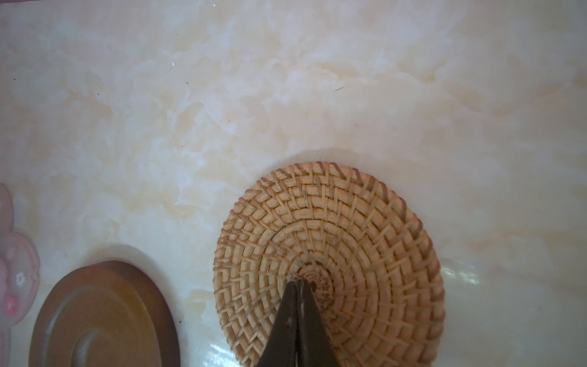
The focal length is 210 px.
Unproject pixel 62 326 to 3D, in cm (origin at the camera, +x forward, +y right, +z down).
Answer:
(13.0, -14.7, 8.8)

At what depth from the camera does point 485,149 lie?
90 millimetres

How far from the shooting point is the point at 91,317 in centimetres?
12.6

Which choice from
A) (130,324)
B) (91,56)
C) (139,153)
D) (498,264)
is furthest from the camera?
(91,56)

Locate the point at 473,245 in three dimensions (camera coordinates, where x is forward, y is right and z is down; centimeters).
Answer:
(8.7, 7.6, 2.7)

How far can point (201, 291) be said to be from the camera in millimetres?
118

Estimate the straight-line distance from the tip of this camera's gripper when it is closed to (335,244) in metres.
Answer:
0.029

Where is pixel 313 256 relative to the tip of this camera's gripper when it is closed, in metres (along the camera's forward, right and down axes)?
(0.001, 0.008, -0.017)

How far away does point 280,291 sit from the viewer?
0.099 meters

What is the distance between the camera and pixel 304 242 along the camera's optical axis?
0.098 meters

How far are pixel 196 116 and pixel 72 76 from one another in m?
0.131

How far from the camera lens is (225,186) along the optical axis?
0.121 metres

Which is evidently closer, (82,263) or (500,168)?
(500,168)

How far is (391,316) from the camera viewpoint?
87 mm

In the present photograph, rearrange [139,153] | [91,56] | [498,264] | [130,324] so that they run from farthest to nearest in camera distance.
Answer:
[91,56], [139,153], [130,324], [498,264]

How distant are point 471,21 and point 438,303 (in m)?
0.120

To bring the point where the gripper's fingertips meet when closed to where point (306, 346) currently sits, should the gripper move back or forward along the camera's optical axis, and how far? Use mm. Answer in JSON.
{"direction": "back", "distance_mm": 36}

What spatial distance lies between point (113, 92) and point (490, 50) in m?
0.233

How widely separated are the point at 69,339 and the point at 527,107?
273 mm

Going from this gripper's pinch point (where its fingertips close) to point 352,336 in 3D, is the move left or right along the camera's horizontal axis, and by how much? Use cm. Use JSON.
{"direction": "right", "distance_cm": 2.4}

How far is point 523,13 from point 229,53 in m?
0.149

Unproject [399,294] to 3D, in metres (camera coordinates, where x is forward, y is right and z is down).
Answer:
(0.086, 0.044, 0.046)

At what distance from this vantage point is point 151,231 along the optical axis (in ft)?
0.432

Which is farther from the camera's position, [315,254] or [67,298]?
[67,298]

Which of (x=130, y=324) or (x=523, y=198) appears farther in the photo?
(x=130, y=324)

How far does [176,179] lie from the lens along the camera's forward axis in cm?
13.1

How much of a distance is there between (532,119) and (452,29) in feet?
0.168
